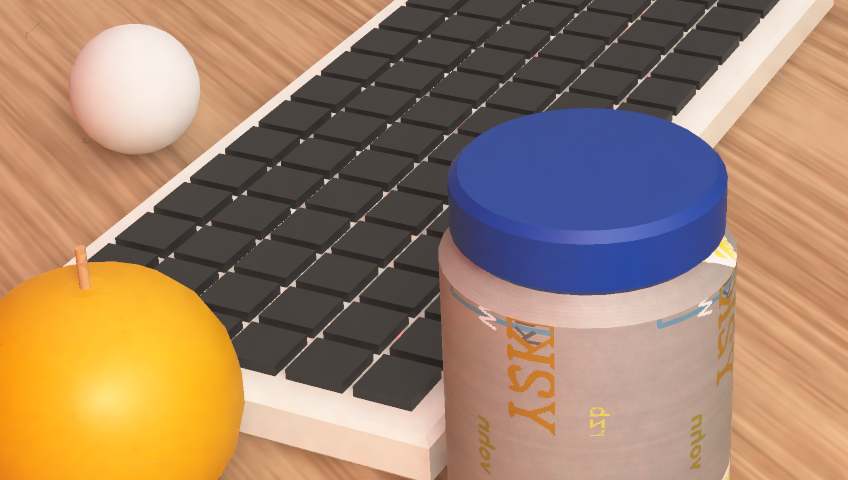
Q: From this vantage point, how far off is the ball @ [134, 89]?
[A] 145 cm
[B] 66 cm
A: [B]
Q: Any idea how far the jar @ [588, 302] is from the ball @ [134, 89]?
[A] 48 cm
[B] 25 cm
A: [B]
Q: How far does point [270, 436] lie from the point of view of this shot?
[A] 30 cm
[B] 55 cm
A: [B]
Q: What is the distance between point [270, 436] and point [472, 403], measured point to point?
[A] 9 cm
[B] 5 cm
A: [A]
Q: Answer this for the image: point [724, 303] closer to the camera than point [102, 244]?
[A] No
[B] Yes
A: [B]
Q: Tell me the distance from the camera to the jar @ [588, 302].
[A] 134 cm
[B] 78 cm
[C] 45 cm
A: [C]
